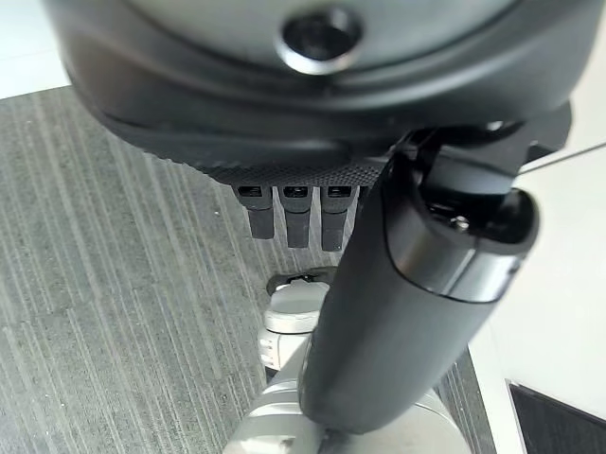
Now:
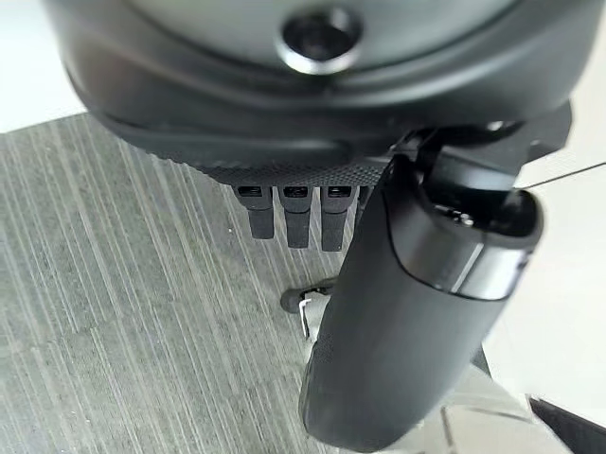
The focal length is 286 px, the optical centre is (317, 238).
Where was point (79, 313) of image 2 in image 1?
[55, 293]
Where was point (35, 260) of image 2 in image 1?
[10, 237]
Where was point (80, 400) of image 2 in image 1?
[54, 383]
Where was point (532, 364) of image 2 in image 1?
[510, 350]
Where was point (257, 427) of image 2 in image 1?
[239, 412]
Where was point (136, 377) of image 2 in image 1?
[114, 361]
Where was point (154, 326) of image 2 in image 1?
[134, 309]
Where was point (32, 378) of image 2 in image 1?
[4, 360]
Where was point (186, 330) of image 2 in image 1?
[168, 313]
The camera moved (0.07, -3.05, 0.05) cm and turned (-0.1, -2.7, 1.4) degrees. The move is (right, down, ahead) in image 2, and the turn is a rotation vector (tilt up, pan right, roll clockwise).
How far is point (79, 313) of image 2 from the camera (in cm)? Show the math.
Same point in image 1: (55, 293)
Lens distortion: small
With the camera's turn undone = (55, 293) rotated by (0.1, 2.7, -1.4) degrees = (80, 296)
Disparity in y = 296 − 313 = -17 px
Pixels from centre = 296 − 238 = 58 px
Depth = (focal length × move down − pixels from centre × move ahead) ÷ disparity = (286 × (-3.05) − 58 × 0.05) ÷ (-17) = (-872.3 − 2.9) ÷ (-17) = -875.2 ÷ (-17) = 51.5 cm
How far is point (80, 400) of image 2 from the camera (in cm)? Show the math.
Same point in image 1: (54, 383)
Lens distortion: small
With the camera's turn undone = (54, 383) rotated by (0.1, 2.7, -1.4) degrees = (81, 383)
Disparity in y = 383 − 400 = -17 px
Pixels from centre = 383 − 238 = 145 px
Depth = (focal length × move down − pixels from centre × move ahead) ÷ disparity = (286 × (-3.05) − 145 × 0.05) ÷ (-17) = (-872.3 − 7.25) ÷ (-17) = -879.55 ÷ (-17) = 51.7 cm
